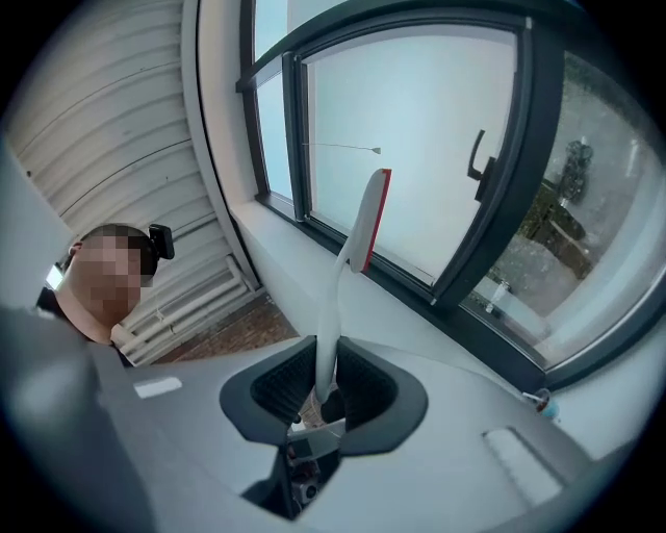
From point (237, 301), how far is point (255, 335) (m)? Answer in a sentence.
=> It comes to 0.42 metres.
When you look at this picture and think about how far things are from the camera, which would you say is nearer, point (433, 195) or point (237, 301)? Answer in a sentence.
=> Point (433, 195) is closest.
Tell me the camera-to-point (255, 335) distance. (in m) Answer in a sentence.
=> The camera is 1.46 metres from point (255, 335).
